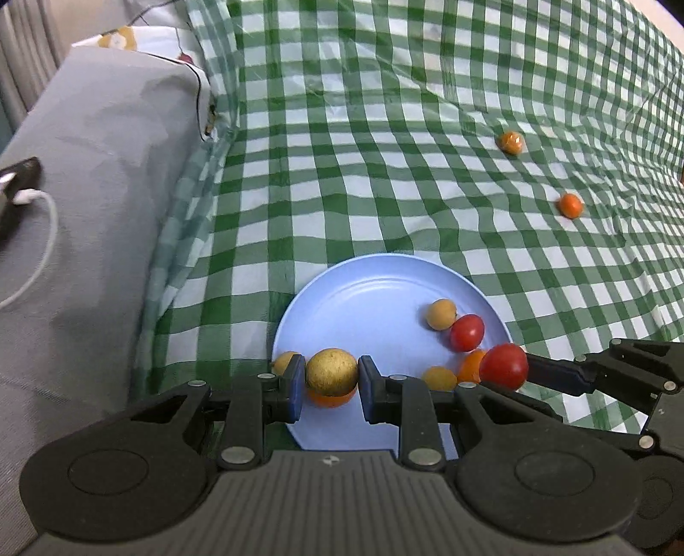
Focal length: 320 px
The depth of point (113, 279) is 0.195 m.
Taking depth into account, the grey cushioned armrest seen at (86, 180) and the yellow round fruit seen at (331, 371) are 0.221 m apart.
Depth-wise, of point (421, 407) and the light blue plate seen at (368, 295), the nearer is point (421, 407).
The yellow round fruit seen at (331, 371) has a depth from the camera of 0.141 m.
In this image, the depth of the grey cushioned armrest seen at (86, 180) is roughly 0.174 m.
From the lens, point (291, 438) is about 0.214 m away.
Point (413, 25) appears at a camera distance of 0.383 m.
As far as I can tell, point (349, 174) is 0.366 m from the camera.
